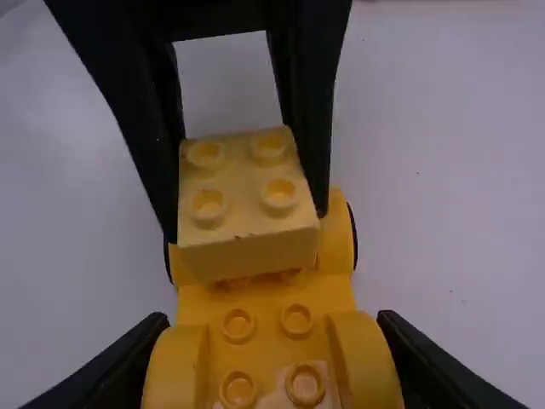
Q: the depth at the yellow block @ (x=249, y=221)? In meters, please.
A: 0.078 m or so.
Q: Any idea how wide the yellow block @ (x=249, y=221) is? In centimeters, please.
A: Around 3.2 cm, I'd say.
